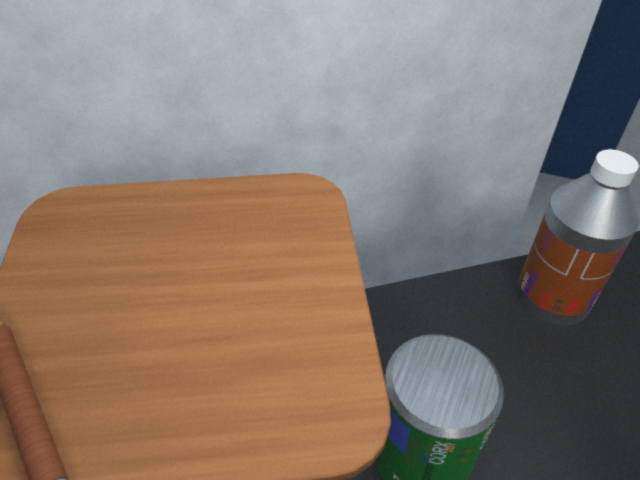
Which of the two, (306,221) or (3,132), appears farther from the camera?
(3,132)

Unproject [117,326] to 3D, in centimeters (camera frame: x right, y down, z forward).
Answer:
(-10.2, 4.3, 28.5)

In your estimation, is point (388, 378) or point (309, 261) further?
point (388, 378)

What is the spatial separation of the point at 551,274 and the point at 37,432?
409 millimetres

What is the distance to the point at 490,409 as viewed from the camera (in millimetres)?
343

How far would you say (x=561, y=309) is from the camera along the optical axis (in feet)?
1.663

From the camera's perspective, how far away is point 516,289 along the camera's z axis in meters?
0.550

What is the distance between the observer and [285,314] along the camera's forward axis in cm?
29.2

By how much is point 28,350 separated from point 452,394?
0.781ft

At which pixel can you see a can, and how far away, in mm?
(438, 409), 342 mm

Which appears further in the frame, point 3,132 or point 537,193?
point 537,193

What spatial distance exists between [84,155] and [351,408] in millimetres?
605

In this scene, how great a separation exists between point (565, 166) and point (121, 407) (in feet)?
6.218

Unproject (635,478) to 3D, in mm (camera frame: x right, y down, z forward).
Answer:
(235, 178, 425)

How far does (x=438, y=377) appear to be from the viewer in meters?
0.358

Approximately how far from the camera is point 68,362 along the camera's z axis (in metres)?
0.270

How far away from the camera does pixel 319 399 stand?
25.8cm

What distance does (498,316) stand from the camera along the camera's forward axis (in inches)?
20.83
